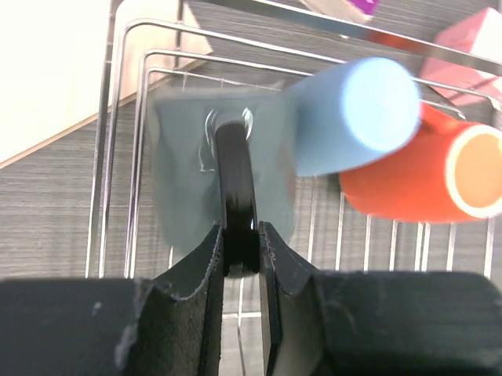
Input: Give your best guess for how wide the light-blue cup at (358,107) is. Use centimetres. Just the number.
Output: 7.0
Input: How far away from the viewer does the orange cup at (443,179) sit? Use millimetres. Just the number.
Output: 184
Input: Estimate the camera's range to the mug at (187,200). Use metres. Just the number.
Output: 0.160
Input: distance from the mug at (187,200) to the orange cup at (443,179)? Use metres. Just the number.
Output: 0.152
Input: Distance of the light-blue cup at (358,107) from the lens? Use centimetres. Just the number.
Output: 16.3
